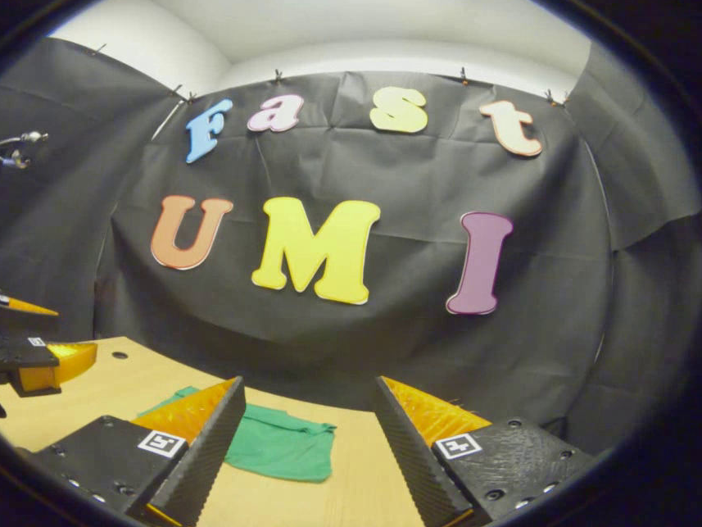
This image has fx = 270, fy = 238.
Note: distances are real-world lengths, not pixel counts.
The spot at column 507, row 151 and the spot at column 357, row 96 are 59 centimeters apart.
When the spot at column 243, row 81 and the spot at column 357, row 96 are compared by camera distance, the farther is the spot at column 243, row 81.
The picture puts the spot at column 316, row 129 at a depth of 81 centimeters.
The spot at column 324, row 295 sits 70 centimeters from the camera.
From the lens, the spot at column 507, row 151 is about 67 centimeters away.
